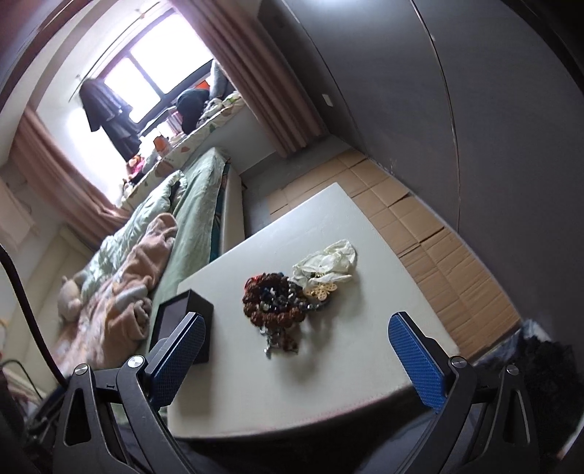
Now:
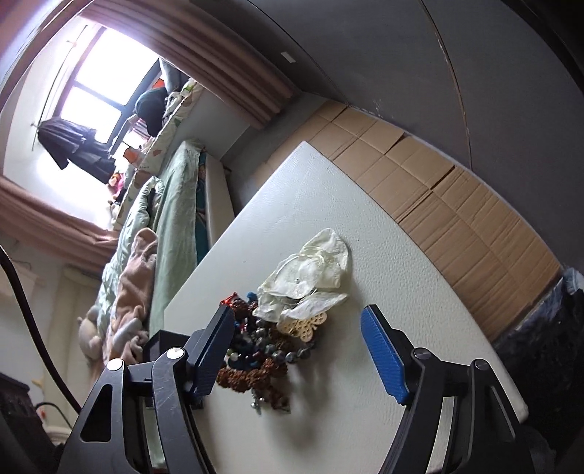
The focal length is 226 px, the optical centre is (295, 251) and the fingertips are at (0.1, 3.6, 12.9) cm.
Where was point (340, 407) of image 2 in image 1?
[337, 344]
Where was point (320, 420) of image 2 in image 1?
[321, 356]
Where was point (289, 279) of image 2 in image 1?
[314, 265]
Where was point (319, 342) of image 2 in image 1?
[328, 303]
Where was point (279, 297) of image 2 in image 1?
[308, 272]
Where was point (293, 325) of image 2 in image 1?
[314, 289]
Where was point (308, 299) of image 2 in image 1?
[327, 274]
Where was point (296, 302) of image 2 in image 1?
[319, 276]
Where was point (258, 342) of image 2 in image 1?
[288, 297]
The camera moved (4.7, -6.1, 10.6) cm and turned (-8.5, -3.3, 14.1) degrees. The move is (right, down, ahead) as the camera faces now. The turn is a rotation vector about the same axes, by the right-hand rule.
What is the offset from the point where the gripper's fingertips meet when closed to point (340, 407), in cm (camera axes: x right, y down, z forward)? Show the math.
In image 1: (337, 344)
Lens distortion: too large to triangulate
Estimated depth ≈ 13.3 cm
Right of the camera ≈ 3.3 cm
Down from the camera ≈ 11.3 cm
Offset = (right, down, depth) - fingertips = (3.3, 11.3, 13.3) - (0.1, 3.6, 12.9) = (3.2, 7.7, 0.4) cm
Between the fingers? no
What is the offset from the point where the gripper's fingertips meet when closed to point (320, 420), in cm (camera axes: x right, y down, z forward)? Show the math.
In image 1: (321, 356)
Lens distortion: too large to triangulate
Estimated depth ≈ 13.7 cm
Right of the camera ≈ 1.9 cm
Down from the camera ≈ 13.0 cm
Offset = (right, down, depth) - fingertips = (1.9, 13.0, 13.7) - (0.1, 3.6, 12.9) = (1.8, 9.4, 0.8) cm
Between the fingers? no
